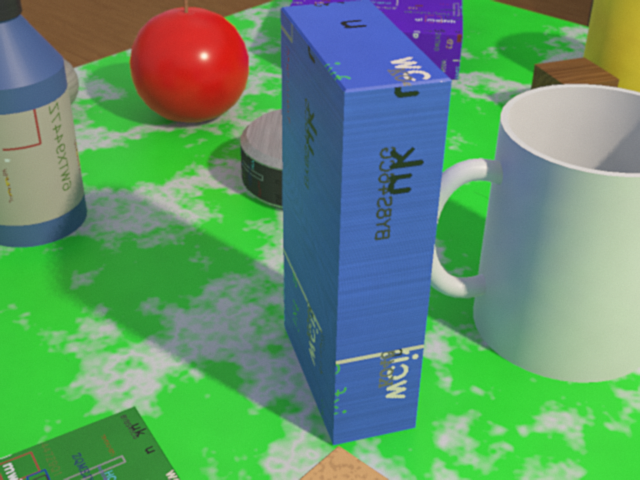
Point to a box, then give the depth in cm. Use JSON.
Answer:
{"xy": [359, 210], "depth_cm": 31.7}

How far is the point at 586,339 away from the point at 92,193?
31.4 centimetres

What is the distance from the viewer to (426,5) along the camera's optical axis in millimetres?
742

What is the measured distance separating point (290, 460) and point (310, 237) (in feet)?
0.314

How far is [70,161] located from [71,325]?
103mm

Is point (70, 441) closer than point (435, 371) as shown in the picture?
Yes

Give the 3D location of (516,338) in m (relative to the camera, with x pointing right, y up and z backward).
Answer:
(0.093, -0.047, -0.420)

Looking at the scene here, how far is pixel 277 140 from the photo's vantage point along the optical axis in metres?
0.543

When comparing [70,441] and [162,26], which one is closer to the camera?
[70,441]

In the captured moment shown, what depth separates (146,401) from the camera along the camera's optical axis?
403 millimetres

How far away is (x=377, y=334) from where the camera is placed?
0.353 meters

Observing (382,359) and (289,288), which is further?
(289,288)

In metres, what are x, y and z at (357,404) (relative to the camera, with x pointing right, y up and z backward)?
(0.016, -0.069, -0.372)

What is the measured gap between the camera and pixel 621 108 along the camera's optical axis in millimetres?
429

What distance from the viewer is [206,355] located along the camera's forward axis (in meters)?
0.430

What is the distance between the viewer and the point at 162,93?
59.8 cm

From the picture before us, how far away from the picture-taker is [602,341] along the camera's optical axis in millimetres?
404

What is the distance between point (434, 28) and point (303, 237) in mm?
374
